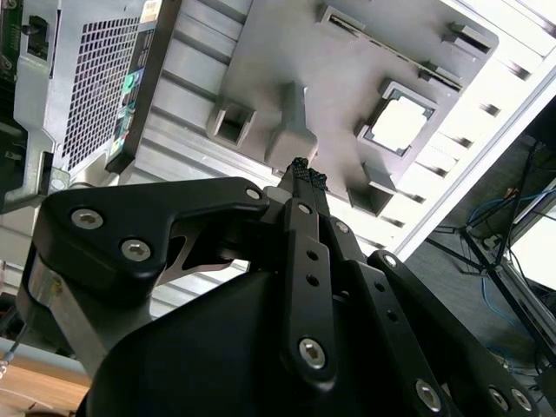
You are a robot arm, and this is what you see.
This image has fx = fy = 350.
point 528,178 camera depth (cm): 126.7
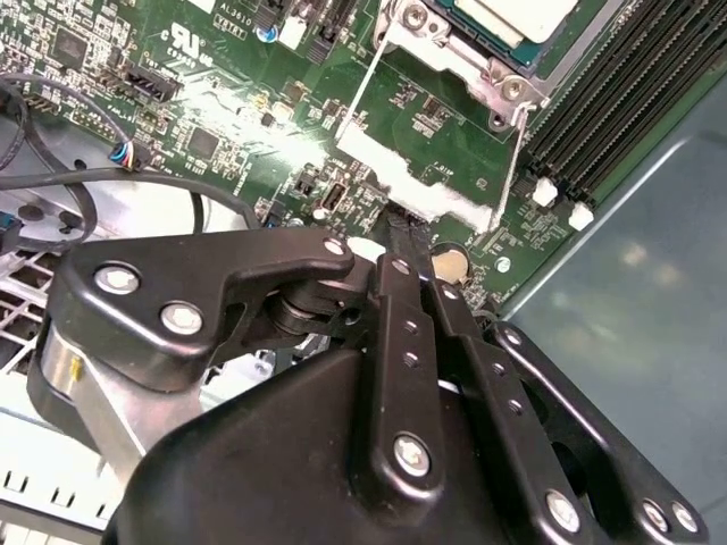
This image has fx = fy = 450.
point 374,31 camera depth (cm): 16.8
